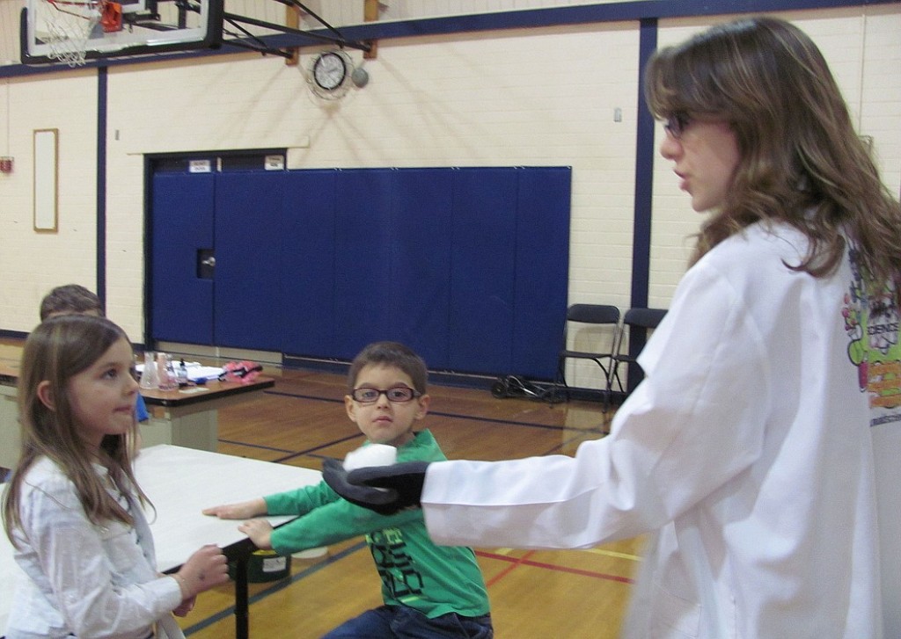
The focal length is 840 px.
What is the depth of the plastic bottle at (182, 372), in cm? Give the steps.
Endpoints: (181, 358), (184, 386)
True size ≈ 13.0 cm
Size in pixels = √((184 − 181)² + (386 − 358)²) = 28 px
Distance from the camera = focal length × true size ÷ size in pixels = 840 × 13.0 ÷ 28 = 390.0 cm
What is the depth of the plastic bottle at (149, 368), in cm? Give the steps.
Endpoints: (149, 352), (149, 389)
True size ≈ 16.9 cm
Size in pixels = 389 − 352 = 37 px
Distance from the camera = focal length × true size ÷ size in pixels = 840 × 16.9 ÷ 37 = 383.7 cm
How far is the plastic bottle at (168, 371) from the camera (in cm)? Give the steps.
Endpoints: (165, 352), (168, 390)
True size ≈ 17.1 cm
Size in pixels = √((168 − 165)² + (390 − 352)²) = 38 px
Distance from the camera = focal length × true size ÷ size in pixels = 840 × 17.1 ÷ 38 = 378.0 cm
